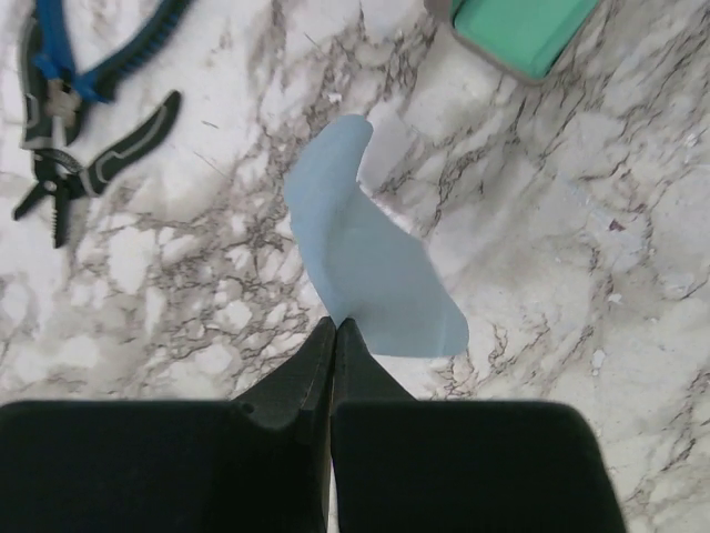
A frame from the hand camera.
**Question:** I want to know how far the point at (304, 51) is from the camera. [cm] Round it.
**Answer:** 29cm.

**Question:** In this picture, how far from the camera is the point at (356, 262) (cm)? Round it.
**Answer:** 15cm.

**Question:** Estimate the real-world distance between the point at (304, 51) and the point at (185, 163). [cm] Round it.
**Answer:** 12cm.

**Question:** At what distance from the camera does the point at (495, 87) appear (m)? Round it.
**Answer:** 0.27m.

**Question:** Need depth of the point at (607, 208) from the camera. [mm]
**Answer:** 267mm.

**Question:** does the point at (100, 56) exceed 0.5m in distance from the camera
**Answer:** No.

